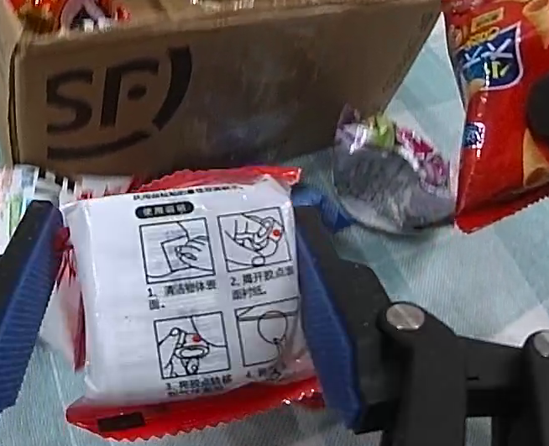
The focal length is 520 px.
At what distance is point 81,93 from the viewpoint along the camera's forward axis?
168 mm

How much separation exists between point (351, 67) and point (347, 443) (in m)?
0.17

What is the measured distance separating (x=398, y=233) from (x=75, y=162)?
168 mm

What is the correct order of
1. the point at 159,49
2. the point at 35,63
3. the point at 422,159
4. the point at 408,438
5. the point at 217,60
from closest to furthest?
the point at 408,438 → the point at 35,63 → the point at 159,49 → the point at 217,60 → the point at 422,159

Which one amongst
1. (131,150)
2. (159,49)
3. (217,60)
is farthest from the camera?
(131,150)

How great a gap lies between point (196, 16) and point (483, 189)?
11.4 cm

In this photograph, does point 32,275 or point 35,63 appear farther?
point 35,63

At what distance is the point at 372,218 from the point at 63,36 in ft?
0.58

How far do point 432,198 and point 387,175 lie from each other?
24 mm

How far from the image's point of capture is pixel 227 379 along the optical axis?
11.2cm

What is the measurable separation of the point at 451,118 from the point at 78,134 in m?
0.26

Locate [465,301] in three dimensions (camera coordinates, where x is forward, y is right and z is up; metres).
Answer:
(0.261, 0.101, -0.046)

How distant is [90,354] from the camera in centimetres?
11.0

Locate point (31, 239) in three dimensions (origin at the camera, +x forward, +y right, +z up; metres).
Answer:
(0.099, -0.049, -0.005)

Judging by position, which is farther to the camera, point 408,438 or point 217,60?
point 217,60

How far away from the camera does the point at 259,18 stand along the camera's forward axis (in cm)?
18.0

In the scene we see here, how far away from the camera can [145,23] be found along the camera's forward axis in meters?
0.16

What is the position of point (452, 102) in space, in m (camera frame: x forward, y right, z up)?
(0.357, 0.133, 0.080)

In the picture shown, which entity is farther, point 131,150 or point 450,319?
point 450,319

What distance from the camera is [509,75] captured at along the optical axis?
14.8 centimetres

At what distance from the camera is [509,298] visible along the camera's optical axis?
0.888 feet

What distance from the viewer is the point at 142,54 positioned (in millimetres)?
166

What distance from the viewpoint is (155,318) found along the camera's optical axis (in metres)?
0.11
